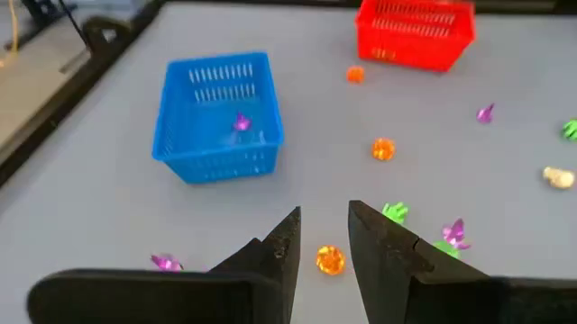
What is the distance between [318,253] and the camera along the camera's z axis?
236 mm

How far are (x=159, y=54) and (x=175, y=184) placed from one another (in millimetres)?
254

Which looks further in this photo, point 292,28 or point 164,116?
point 292,28

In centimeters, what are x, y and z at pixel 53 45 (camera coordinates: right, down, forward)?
(-169.9, -85.7, 206.6)

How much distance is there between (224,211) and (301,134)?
0.399 feet

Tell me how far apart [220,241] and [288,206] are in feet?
0.220

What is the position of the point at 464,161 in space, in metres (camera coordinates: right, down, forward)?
(0.179, -0.004, 0.299)

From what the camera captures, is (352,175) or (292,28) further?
(292,28)

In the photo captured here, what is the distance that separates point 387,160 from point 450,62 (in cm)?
18.9

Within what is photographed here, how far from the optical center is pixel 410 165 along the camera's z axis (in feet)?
0.973

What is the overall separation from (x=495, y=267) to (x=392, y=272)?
0.223m

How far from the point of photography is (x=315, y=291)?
0.733 feet

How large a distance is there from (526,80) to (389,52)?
0.182 metres

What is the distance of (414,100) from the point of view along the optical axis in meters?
0.362

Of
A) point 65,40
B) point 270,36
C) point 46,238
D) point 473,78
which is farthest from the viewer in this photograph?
point 65,40

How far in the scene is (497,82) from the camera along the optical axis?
0.380 m

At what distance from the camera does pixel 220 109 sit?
0.357 metres

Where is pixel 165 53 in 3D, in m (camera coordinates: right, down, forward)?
(-0.191, -0.170, 0.441)

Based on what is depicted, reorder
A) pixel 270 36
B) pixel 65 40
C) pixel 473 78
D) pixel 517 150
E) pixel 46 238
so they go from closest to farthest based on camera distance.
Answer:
1. pixel 46 238
2. pixel 517 150
3. pixel 473 78
4. pixel 270 36
5. pixel 65 40

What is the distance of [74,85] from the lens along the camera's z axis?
37.0cm

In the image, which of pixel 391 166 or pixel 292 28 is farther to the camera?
pixel 292 28

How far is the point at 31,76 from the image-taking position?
1842mm

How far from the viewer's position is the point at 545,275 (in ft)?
0.740
